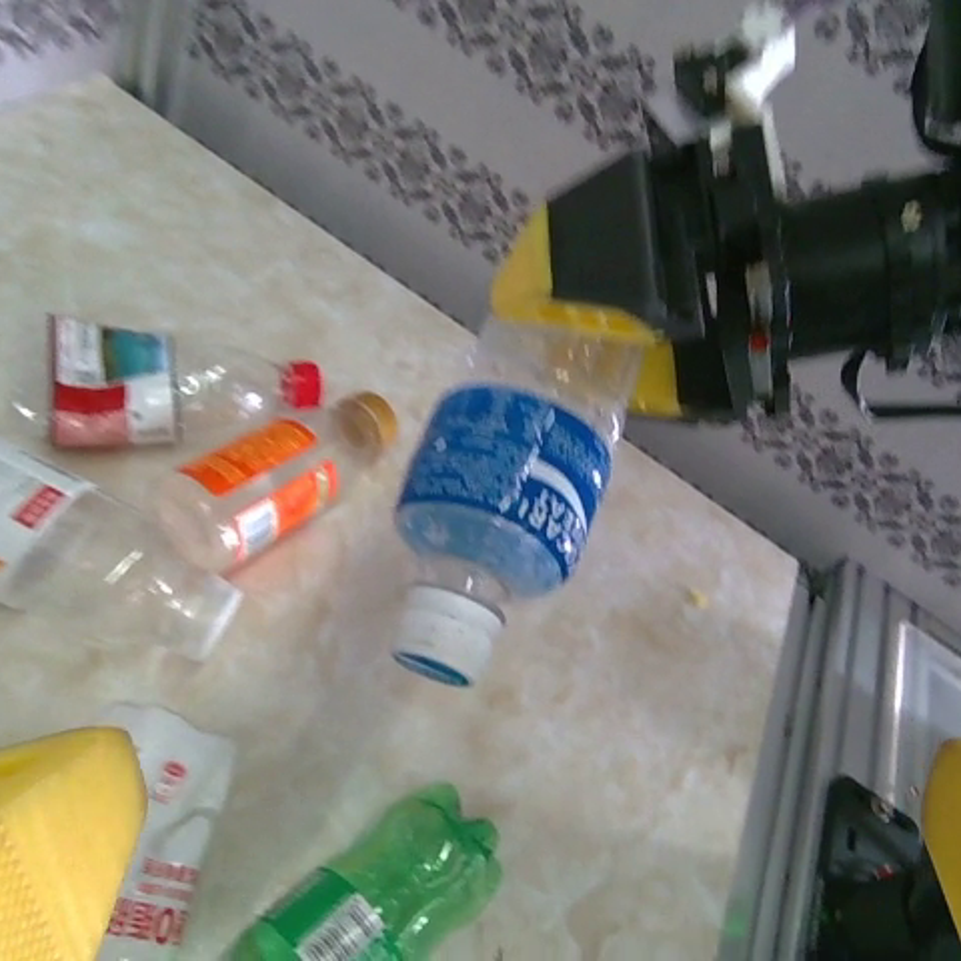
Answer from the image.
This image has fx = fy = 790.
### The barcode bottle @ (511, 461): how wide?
6.0 cm

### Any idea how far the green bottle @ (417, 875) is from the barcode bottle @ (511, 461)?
20.5 cm

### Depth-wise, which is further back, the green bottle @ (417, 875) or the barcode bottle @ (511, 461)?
the green bottle

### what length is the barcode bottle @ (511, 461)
12.0 cm

